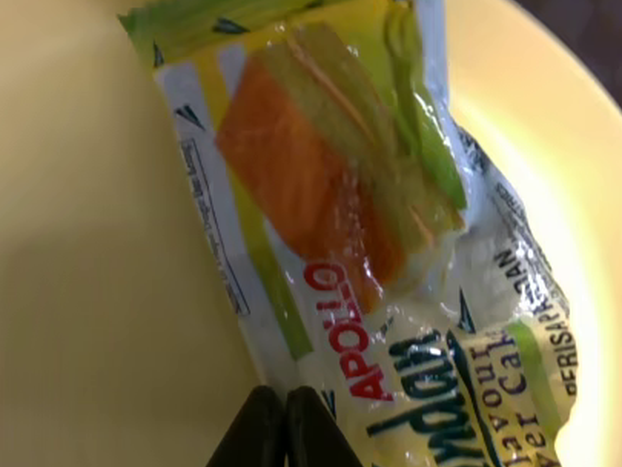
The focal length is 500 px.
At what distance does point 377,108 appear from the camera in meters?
0.09

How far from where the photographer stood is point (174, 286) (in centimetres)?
9.8

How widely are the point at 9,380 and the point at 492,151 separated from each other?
4.22 inches

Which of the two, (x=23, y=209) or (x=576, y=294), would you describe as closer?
(x=23, y=209)

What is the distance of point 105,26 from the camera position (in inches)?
3.53

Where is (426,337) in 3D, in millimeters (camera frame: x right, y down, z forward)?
(20, 18, 89)

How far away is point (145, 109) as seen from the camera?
0.10 m

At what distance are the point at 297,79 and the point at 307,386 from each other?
54mm

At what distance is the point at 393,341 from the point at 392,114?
39 millimetres

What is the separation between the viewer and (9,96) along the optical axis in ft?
0.28

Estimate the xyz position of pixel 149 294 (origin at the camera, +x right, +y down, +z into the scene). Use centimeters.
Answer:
(-3.2, 1.2, 9.7)

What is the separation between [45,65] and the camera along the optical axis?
0.287 feet

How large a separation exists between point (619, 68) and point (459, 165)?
0.228 feet

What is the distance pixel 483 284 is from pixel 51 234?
0.264ft

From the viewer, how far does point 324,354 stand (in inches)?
3.50

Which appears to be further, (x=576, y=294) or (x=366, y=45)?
(x=576, y=294)

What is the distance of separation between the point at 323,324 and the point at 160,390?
0.118 feet

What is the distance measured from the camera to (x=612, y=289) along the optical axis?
0.11 meters

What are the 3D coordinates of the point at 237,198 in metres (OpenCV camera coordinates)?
(-0.013, -0.006, 0.088)

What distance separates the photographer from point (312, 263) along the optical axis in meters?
0.09

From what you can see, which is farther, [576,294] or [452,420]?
[576,294]
